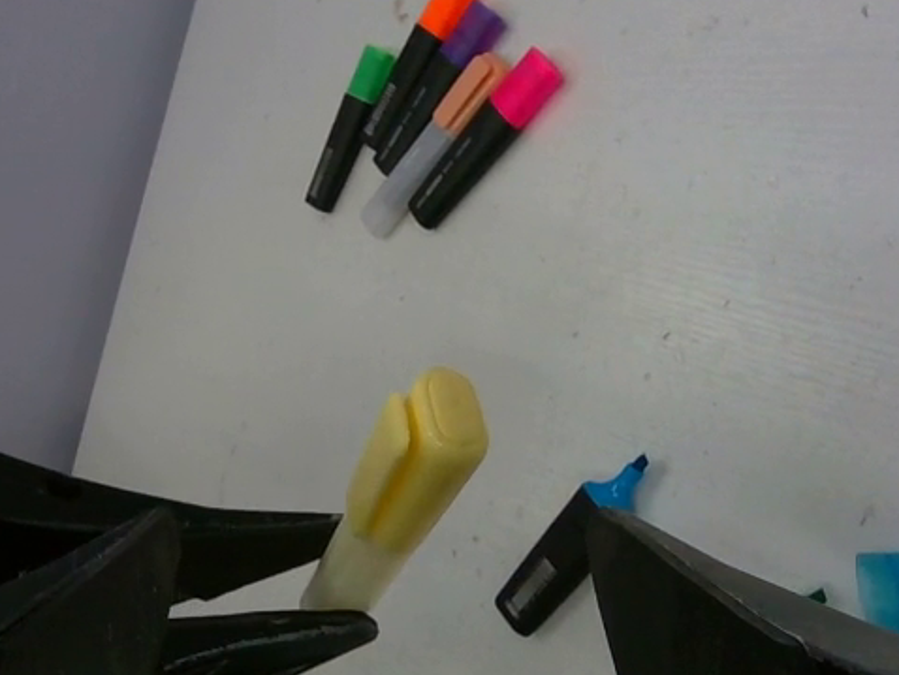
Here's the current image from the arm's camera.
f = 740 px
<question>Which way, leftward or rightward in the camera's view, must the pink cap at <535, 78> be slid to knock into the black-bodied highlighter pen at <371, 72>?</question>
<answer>leftward</answer>
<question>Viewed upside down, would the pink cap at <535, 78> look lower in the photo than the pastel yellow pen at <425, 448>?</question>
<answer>yes</answer>
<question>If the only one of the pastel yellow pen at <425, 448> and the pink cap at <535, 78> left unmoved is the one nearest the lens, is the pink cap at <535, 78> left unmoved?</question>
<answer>no</answer>
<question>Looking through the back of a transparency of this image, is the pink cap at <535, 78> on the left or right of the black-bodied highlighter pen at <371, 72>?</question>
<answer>left</answer>
